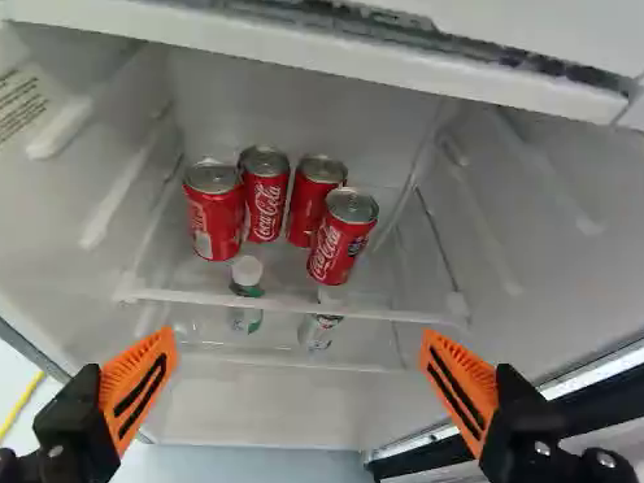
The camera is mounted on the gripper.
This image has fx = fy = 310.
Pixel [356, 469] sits fifty-seven centimetres from the camera.
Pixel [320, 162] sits thirty-five centimetres from the camera.
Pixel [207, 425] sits fifty-four centimetres from the camera.
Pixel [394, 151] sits fifty-one centimetres from the camera.
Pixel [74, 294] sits twenty-three centimetres from the camera.
